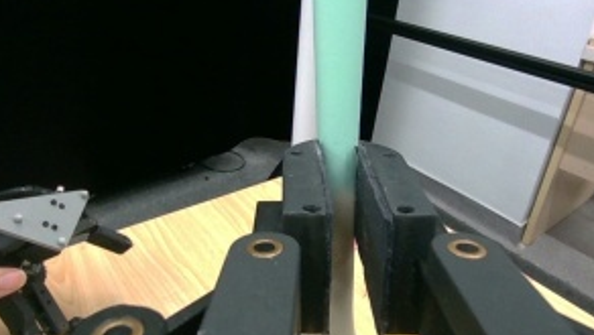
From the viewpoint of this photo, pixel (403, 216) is 0.074 meters away.
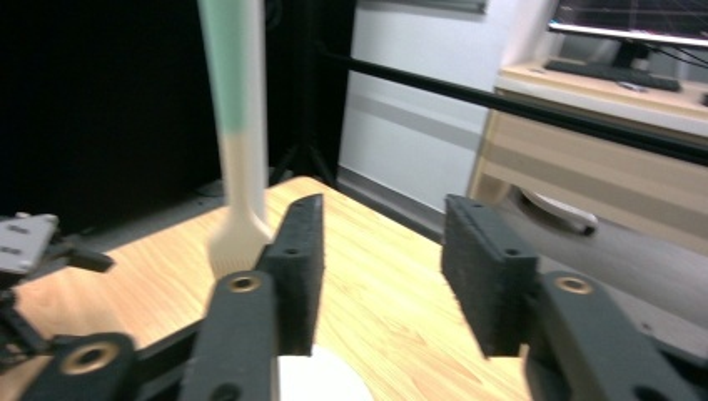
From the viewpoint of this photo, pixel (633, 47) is 1.390 meters away.
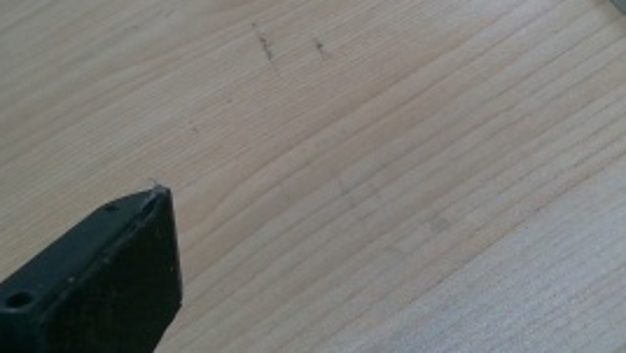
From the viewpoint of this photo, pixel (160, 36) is 0.269 meters away.
